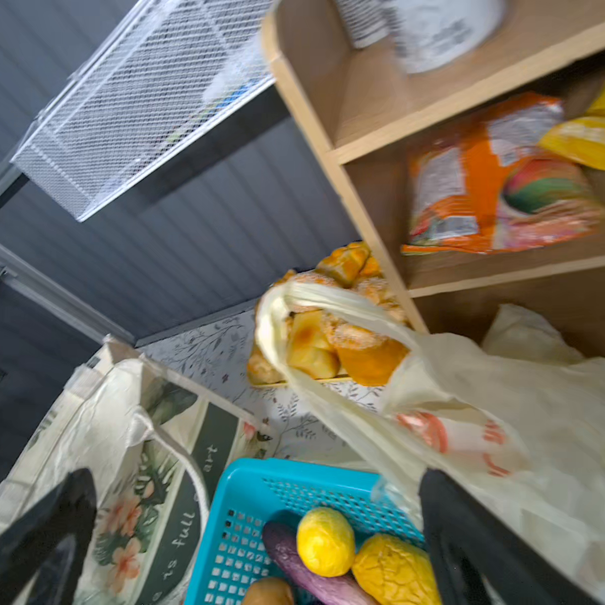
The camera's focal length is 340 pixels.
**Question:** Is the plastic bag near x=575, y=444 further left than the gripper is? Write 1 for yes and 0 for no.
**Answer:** 0

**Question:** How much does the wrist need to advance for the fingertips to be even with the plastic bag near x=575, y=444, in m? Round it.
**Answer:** 0.06 m.

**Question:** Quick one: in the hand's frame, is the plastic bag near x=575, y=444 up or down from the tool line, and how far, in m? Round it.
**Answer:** Down: 0.06 m.

